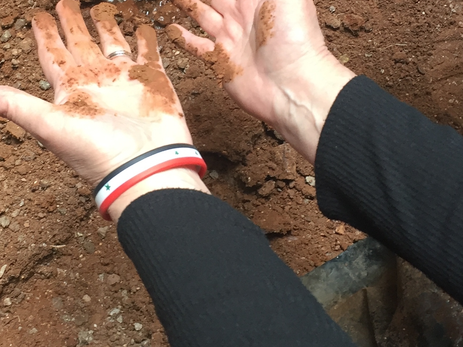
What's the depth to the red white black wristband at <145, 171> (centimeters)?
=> 53.3
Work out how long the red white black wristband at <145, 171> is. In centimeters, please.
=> 7.1
